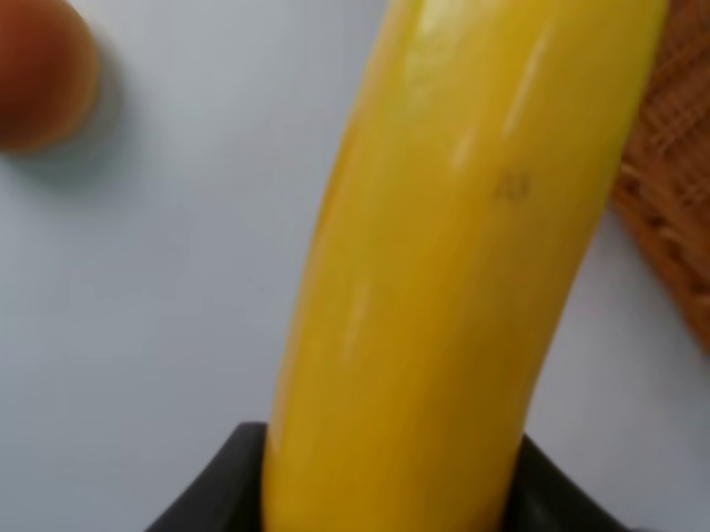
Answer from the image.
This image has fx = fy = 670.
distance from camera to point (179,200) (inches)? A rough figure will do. Close to 12 inches.
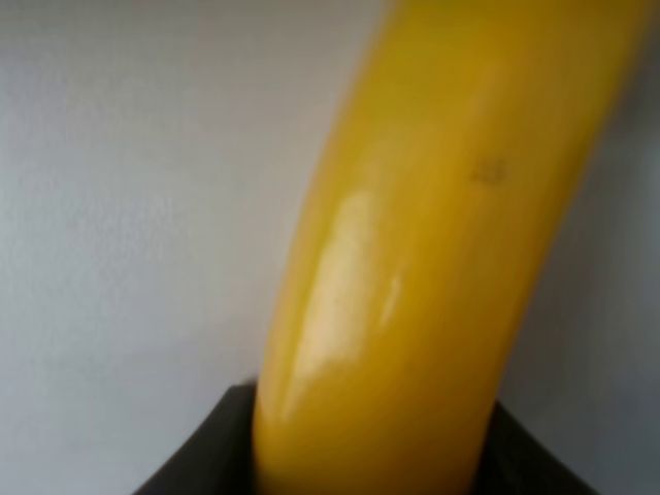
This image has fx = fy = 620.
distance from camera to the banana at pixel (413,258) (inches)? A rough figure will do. Close to 3 inches.
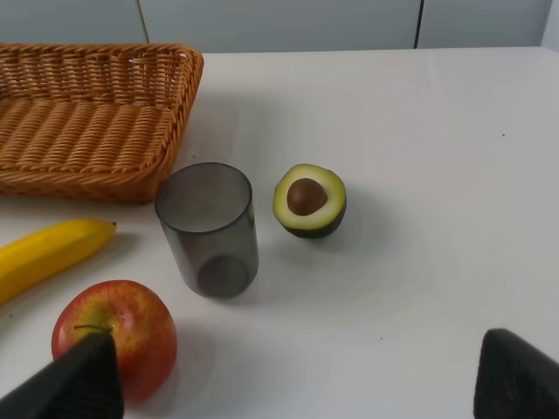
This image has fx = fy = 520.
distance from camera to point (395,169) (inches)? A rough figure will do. Close to 20 inches.
